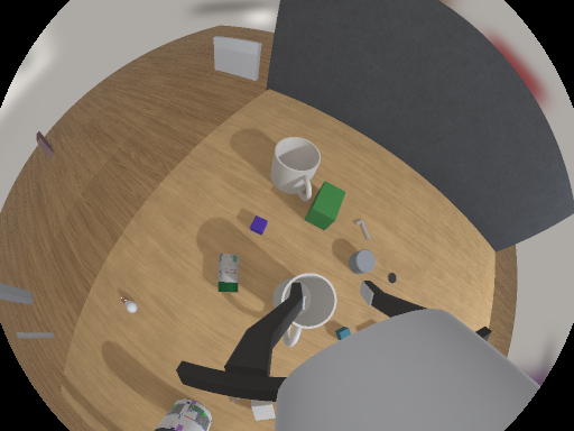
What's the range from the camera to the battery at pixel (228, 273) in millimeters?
about 274 millimeters
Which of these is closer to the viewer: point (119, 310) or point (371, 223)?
point (119, 310)
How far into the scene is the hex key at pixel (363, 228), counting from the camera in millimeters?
about 378 millimeters
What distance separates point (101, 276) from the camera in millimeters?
about 242 millimeters
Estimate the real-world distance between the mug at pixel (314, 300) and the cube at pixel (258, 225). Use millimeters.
about 158 millimeters
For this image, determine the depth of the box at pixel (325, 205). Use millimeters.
about 322 millimeters
